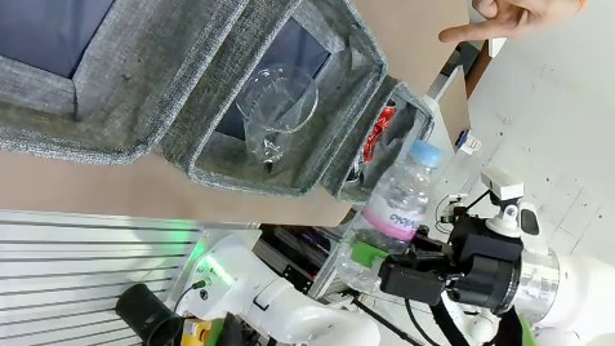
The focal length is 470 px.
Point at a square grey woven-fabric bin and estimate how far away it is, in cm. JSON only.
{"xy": [161, 32], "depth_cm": 33.0}
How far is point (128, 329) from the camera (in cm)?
86.1
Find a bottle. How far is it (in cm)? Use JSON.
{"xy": [382, 230], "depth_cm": 45.2}
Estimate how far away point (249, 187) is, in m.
0.509
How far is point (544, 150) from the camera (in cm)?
334.0
